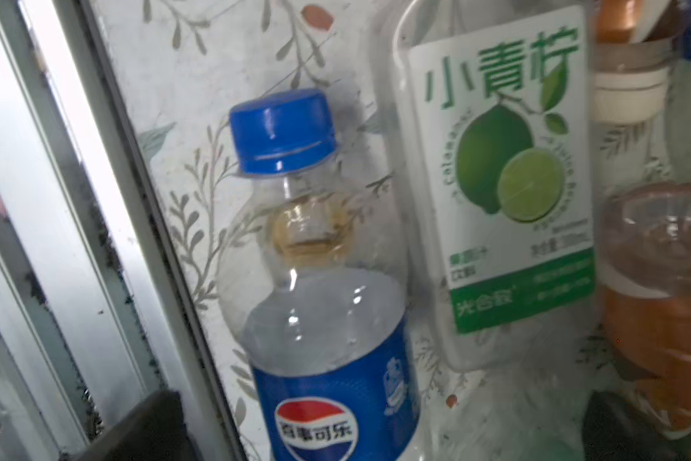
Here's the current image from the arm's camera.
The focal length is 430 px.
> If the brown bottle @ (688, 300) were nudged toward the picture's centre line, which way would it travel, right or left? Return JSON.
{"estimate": "left"}
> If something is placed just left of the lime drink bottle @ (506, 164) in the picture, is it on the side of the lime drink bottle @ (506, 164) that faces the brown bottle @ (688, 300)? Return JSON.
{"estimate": "no"}
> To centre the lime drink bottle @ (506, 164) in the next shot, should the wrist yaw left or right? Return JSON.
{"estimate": "right"}
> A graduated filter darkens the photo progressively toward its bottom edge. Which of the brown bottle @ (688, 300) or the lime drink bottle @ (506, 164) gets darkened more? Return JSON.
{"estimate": "the brown bottle"}
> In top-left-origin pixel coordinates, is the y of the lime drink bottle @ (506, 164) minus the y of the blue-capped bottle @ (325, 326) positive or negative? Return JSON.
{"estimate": "negative"}
